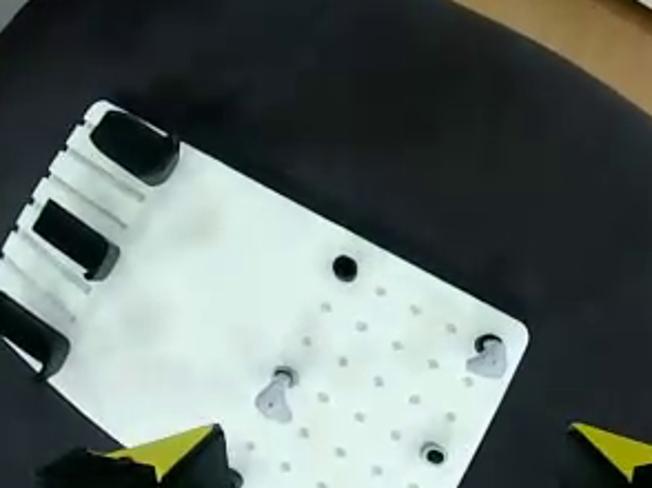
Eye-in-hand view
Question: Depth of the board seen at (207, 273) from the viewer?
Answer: Close to 23.8 centimetres.

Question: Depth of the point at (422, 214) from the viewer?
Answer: Close to 24.7 centimetres.

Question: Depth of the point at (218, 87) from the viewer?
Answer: Close to 27.8 centimetres.

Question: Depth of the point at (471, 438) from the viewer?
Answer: Close to 20.7 centimetres.

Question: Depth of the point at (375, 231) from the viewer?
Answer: Close to 24.5 centimetres.

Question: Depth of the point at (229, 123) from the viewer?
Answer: Close to 27.0 centimetres.

